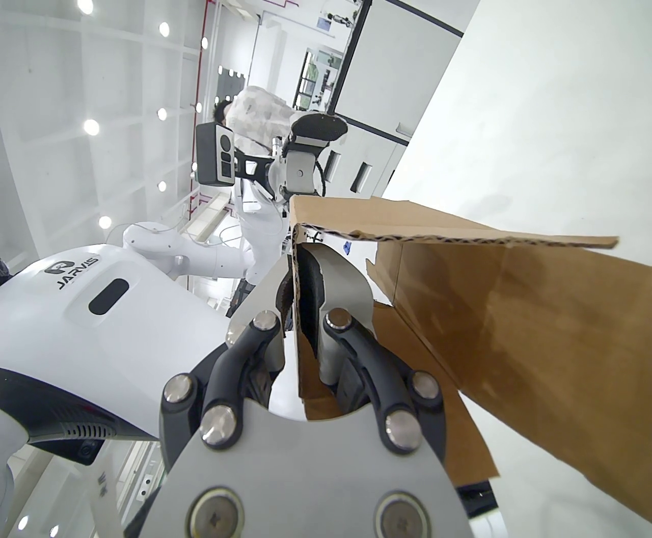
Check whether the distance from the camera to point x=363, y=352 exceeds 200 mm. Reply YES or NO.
NO
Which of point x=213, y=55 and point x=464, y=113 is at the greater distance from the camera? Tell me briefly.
Point x=213, y=55 lies farther out.
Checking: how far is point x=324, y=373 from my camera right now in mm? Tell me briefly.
It's about 88 mm away.
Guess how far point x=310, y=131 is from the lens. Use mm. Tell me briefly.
Roughly 282 mm.
